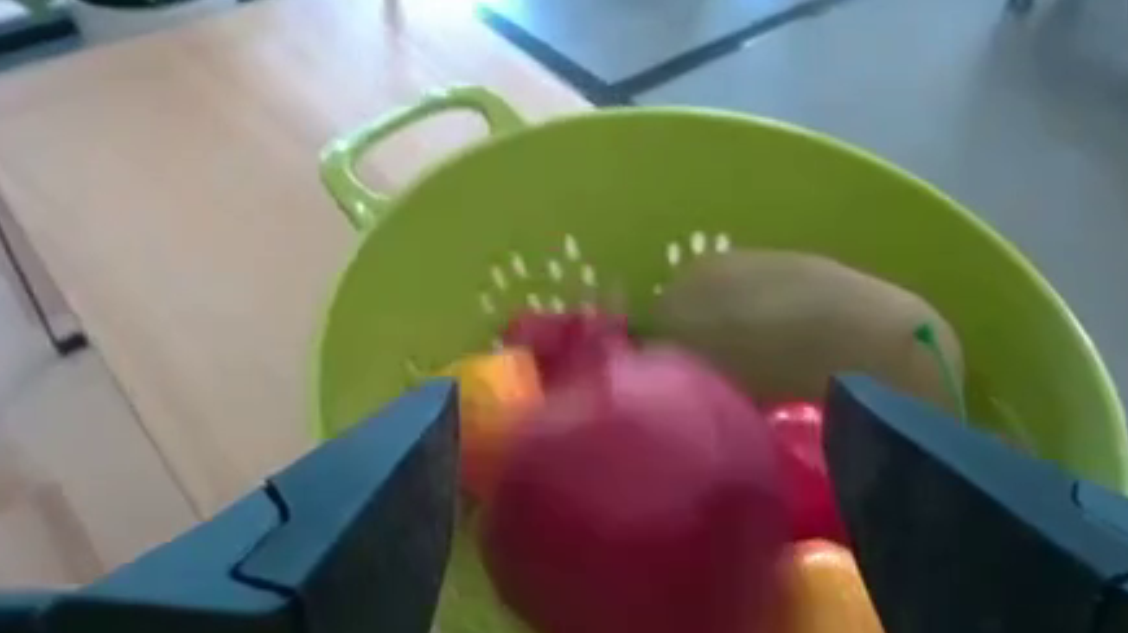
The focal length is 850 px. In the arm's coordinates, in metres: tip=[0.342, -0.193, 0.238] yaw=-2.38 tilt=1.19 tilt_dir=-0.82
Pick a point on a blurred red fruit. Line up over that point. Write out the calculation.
Blurred red fruit: at (639, 501)
Spot straight below the gripper: (647, 494)
Offset right in the picture ≈ -0.001 m
Offset up in the picture ≈ -0.001 m
Picture right, in the arm's axes = (cos(yaw), sin(yaw)) = (cos(-2.38), sin(-2.38)) = (-0.724, -0.690)
Picture up, in the arm's axes = (-sin(yaw), cos(yaw)) = (0.690, -0.724)
Move = offset right × picture right + offset up × picture up = -0.001 × (-0.724, -0.690) + (-0.001) × (0.690, -0.724) = (0.000, 0.001) m
Goal = tip + move = (0.342, -0.193) + (0.000, 0.001) = (0.342, -0.192) m
Distance to move = √(0.000² + 0.001²) = 0.001 m
Already lined up (within 0.02 m)? 0.001 < 0.02, so yes
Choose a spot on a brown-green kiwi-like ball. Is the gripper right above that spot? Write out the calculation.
Brown-green kiwi-like ball: at (794, 310)
Spot straight below the gripper: (647, 494)
Offset right in the picture ≈ 0.037 m
Offset up in the picture ≈ 0.060 m
Picture right, in the arm's axes = (cos(yaw), sin(yaw)) = (cos(-2.38), sin(-2.38)) = (-0.724, -0.690)
Picture up, in the arm's axes = (-sin(yaw), cos(yaw)) = (0.690, -0.724)
Move = offset right × picture right + offset up × picture up = 0.037 × (-0.724, -0.690) + 0.060 × (0.690, -0.724) = (0.015, -0.069) m
Goal = tip + move = (0.342, -0.193) + (0.015, -0.069) = (0.357, -0.262) m
Distance to move = √(0.015² + (-0.069)²) = 0.071 m
Lined up (within 0.02 m)? 0.071 ≥ 0.02, so no
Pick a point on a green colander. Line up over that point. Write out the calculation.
Green colander: at (1002, 372)
Spot straight below the gripper: (647, 494)
Offset right in the picture ≈ 0.086 m
Offset up in the picture ≈ 0.055 m
Picture right, in the arm's axes = (cos(yaw), sin(yaw)) = (cos(-2.38), sin(-2.38)) = (-0.724, -0.690)
Picture up, in the arm's axes = (-sin(yaw), cos(yaw)) = (0.690, -0.724)
Move = offset right × picture right + offset up × picture up = 0.086 × (-0.724, -0.690) + 0.055 × (0.690, -0.724) = (-0.024, -0.099) m
Goal = tip + move = (0.342, -0.193) + (-0.024, -0.099) = (0.318, -0.292) m
Distance to move = √((-0.024)² + (-0.099)²) = 0.102 m
Already lined up (within 0.02 m)? 0.102 ≥ 0.02, so no
